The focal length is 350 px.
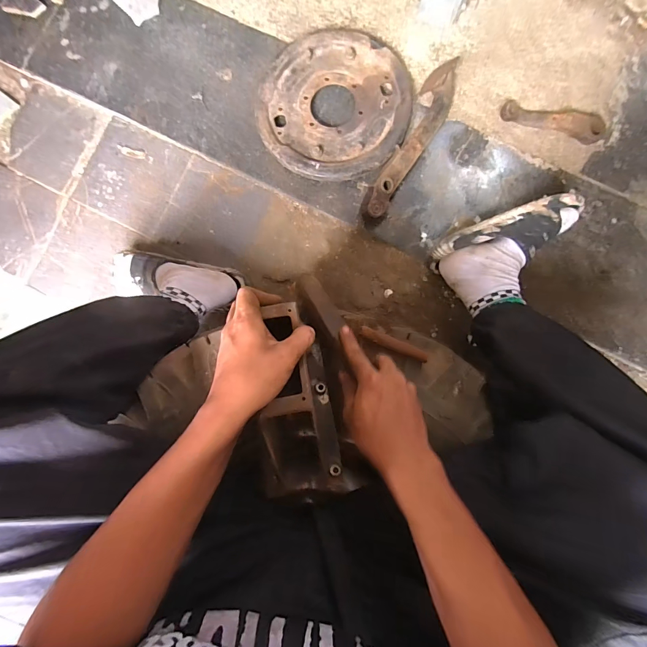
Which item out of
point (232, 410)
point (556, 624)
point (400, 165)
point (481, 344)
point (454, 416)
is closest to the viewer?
point (232, 410)

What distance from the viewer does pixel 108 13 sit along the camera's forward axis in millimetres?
702

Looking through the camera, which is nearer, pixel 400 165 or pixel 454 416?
pixel 454 416

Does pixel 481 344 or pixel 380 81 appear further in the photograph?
pixel 380 81

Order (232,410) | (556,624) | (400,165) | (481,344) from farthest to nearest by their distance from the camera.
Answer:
(400,165) → (481,344) → (556,624) → (232,410)

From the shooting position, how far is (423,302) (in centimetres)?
69.2

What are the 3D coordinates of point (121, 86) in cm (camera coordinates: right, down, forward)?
(-40.2, -47.3, 70.2)

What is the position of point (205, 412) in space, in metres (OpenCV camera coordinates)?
(-0.105, 0.079, 0.313)

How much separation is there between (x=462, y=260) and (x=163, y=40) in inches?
28.64

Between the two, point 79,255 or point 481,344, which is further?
point 79,255

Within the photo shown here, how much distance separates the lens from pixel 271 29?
2.294ft

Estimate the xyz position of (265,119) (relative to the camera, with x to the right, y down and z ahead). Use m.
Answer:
(-0.110, -0.389, 0.671)

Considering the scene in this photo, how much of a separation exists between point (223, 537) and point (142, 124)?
29.78 inches

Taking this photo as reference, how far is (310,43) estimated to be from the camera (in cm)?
66.9

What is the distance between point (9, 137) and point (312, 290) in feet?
2.423

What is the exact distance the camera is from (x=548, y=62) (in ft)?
2.216

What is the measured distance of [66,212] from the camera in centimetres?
71.3

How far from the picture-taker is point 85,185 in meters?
0.708

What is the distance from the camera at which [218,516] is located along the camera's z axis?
1.392 feet

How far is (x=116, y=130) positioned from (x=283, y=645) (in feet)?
2.833

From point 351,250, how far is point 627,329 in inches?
21.17

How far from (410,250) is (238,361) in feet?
1.562

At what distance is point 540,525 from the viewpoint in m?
0.371
